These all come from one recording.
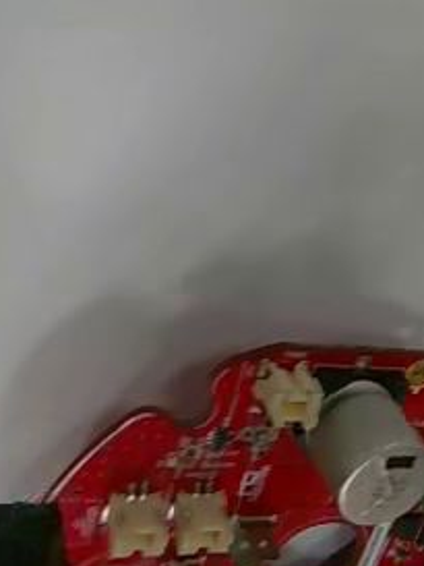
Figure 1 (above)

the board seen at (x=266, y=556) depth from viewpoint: 0.149 m
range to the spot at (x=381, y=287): 0.136 m
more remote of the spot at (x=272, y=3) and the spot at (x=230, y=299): The spot at (x=230, y=299)
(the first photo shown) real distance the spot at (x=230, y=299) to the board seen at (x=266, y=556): 0.047 m
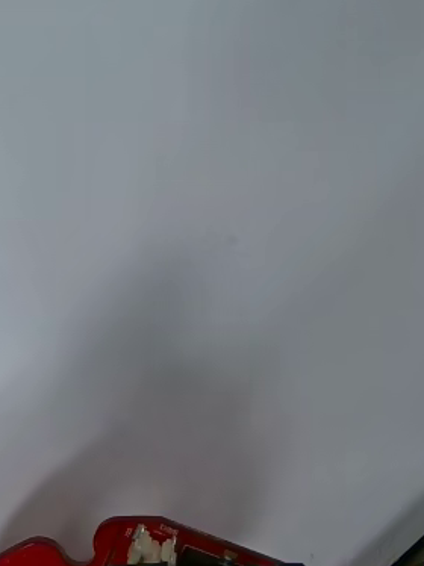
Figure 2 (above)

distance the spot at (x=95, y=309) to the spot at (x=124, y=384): 0.018 m
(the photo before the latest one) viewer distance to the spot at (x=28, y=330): 0.133 m
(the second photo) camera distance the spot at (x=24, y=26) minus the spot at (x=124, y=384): -0.023 m
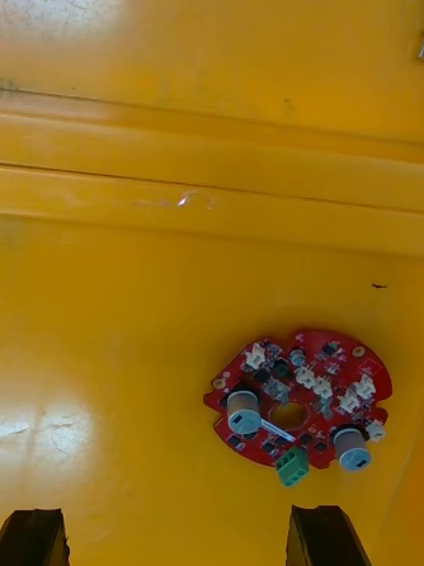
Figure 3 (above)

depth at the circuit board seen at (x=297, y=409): 0.263 m
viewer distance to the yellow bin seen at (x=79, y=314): 0.234 m
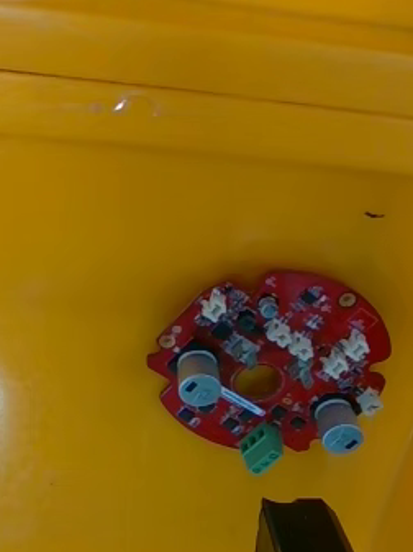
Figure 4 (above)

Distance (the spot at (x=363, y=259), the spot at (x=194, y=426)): 0.098 m
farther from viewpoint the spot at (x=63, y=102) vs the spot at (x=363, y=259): The spot at (x=363, y=259)
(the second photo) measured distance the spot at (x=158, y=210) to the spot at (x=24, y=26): 0.040 m
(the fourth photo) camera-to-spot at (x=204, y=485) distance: 0.300 m
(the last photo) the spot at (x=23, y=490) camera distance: 0.283 m
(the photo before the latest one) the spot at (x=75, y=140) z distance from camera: 0.146 m
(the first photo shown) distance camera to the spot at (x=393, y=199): 0.128 m
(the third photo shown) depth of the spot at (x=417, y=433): 0.284 m
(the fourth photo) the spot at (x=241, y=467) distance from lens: 0.299 m
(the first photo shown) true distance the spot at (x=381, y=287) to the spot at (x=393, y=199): 0.016 m
